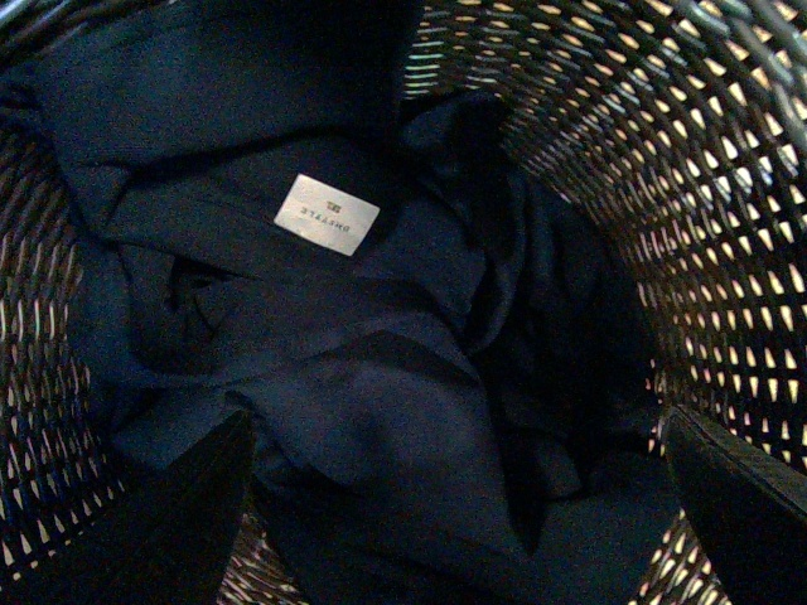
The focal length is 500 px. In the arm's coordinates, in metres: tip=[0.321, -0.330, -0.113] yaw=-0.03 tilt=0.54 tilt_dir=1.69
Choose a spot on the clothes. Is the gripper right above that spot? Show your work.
Clothes: pixel (377, 380)
Going straight down, the gripper lands at: (444, 365)
Gap right in the picture ≈ -0.027 m
Gap up in the picture ≈ -0.006 m
Picture right, in the arm's axes = (cos(yaw), sin(yaw)) = (cos(-0.03), sin(-0.03)) = (1.000, -0.030)
Picture up, in the arm's axes = (-sin(yaw), cos(yaw)) = (0.030, 1.000)
Move = gap right × picture right + gap up × picture up = -0.027 × (1.000, -0.030) + (-0.006) × (0.030, 1.000) = (-0.027, -0.005) m
Target = tip + move = (0.321, -0.330) + (-0.027, -0.005) = (0.294, -0.335) m
Length of the move = √((-0.027)² + (-0.005)²) = 0.027 m
Lined up (within 0.02 m)? 0.027 ≥ 0.02, so no
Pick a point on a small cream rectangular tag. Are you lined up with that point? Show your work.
Small cream rectangular tag: pixel (327, 213)
Going straight down, the gripper lands at: (444, 365)
Gap right in the picture ≈ -0.049 m
Gap up in the picture ≈ 0.063 m
Picture right, in the arm's axes = (cos(yaw), sin(yaw)) = (cos(-0.03), sin(-0.03)) = (1.000, -0.030)
Picture up, in the arm's axes = (-sin(yaw), cos(yaw)) = (0.030, 1.000)
Move = gap right × picture right + gap up × picture up = -0.049 × (1.000, -0.030) + 0.063 × (0.030, 1.000) = (-0.047, 0.064) m
Target = tip + move = (0.321, -0.330) + (-0.047, 0.064) = (0.274, -0.266) m
Length of the move = √((-0.047)² + 0.064²) = 0.079 m
Lined up (within 0.02 m)? 0.079 ≥ 0.02, so no
